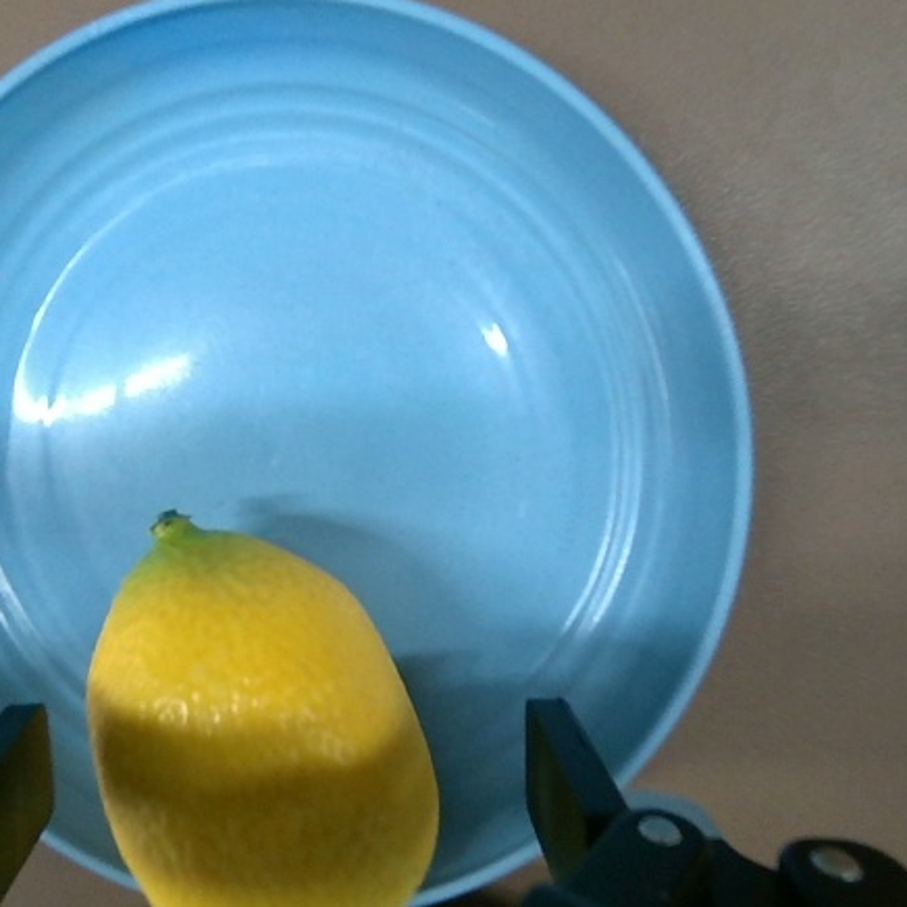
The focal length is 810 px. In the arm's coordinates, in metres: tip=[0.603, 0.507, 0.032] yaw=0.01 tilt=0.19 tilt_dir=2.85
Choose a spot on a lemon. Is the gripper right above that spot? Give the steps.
Lemon: at (263, 760)
Going straight down, the gripper lands at: (291, 712)
Error right in the picture: about 0.002 m
Error up in the picture: about 0.004 m
Picture right, in the arm's axes = (cos(yaw), sin(yaw)) = (cos(0.01), sin(0.01)) = (1.000, 0.010)
Picture up, in the arm's axes = (-sin(yaw), cos(yaw)) = (-0.010, 1.000)
Move = error right * picture right + error up * picture up = 0.002 * (1.000, 0.010) + 0.004 * (-0.010, 1.000) = (0.002, 0.004) m
Goal = tip + move = (0.603, 0.507) + (0.002, 0.004) = (0.605, 0.511) m
Distance to move = sqrt(0.002^2 + 0.004^2) = 0.004 m
Lined up (within 0.02 m)? 0.004 < 0.02, so yes
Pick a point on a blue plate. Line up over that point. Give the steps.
Blue plate: at (286, 261)
Going straight down, the gripper lands at: (291, 712)
Error right in the picture: about -0.006 m
Error up in the picture: about 0.094 m
Picture right, in the arm's axes = (cos(yaw), sin(yaw)) = (cos(0.01), sin(0.01)) = (1.000, 0.010)
Picture up, in the arm's axes = (-sin(yaw), cos(yaw)) = (-0.010, 1.000)
Move = error right * picture right + error up * picture up = -0.006 * (1.000, 0.010) + 0.094 * (-0.010, 1.000) = (-0.007, 0.094) m
Goal = tip + move = (0.603, 0.507) + (-0.007, 0.094) = (0.596, 0.601) m
Distance to move = sqrt((-0.007)^2 + 0.094^2) = 0.094 m
Lined up already (within 0.02 m)? 0.094 >= 0.02, so no
